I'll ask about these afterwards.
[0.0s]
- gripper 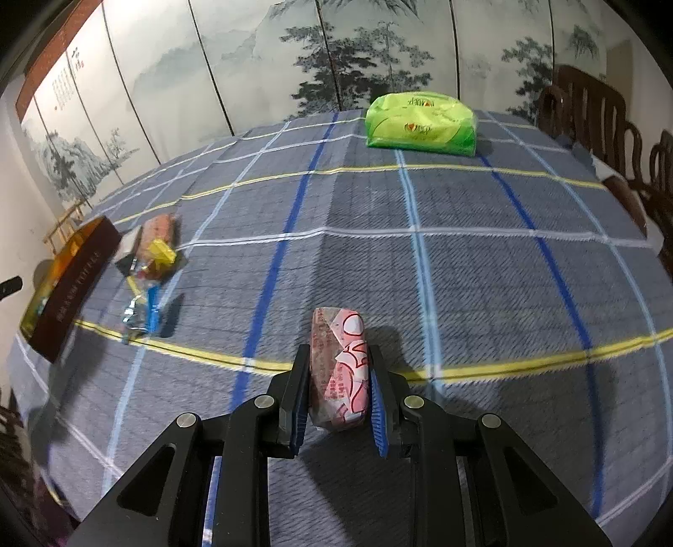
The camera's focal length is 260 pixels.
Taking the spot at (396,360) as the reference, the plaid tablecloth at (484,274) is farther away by 2.3 cm.
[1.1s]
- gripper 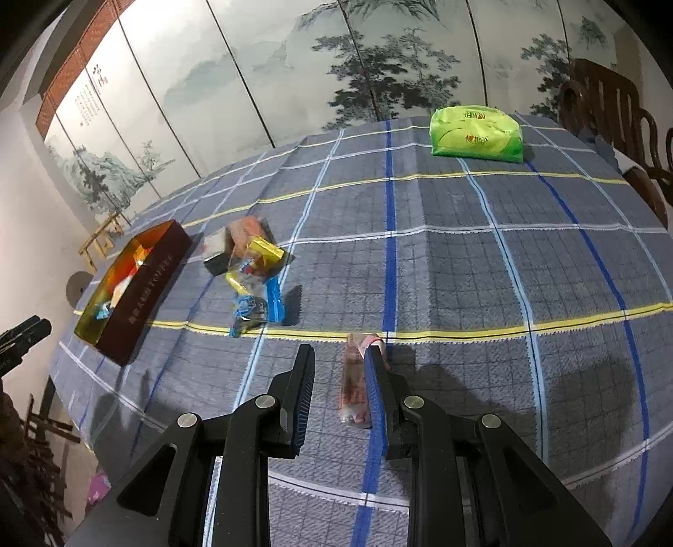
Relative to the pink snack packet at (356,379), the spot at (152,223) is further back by 43.7 cm.
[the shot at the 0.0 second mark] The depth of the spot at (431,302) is 14.5 cm.
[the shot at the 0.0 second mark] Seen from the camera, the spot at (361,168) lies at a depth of 26.1 cm.
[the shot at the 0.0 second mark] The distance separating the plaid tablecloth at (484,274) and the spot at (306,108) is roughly 101.2 cm.
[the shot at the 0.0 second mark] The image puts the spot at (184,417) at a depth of 6.1 cm.
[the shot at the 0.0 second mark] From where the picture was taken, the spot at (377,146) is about 28.9 cm away.
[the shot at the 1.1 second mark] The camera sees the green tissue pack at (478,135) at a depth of 26.4 cm.
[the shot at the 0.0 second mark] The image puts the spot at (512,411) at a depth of 9.5 cm.
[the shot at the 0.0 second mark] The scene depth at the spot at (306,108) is 85.3 cm.
